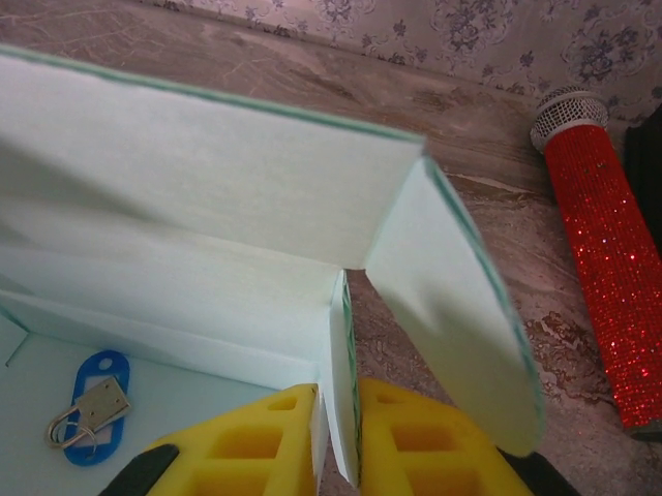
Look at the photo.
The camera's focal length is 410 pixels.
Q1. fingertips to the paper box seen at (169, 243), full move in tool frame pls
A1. Move the gripper 0.042 m left, 0.029 m up and 0.024 m forward.

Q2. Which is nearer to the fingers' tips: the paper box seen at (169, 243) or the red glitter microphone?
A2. The paper box is the nearer one.

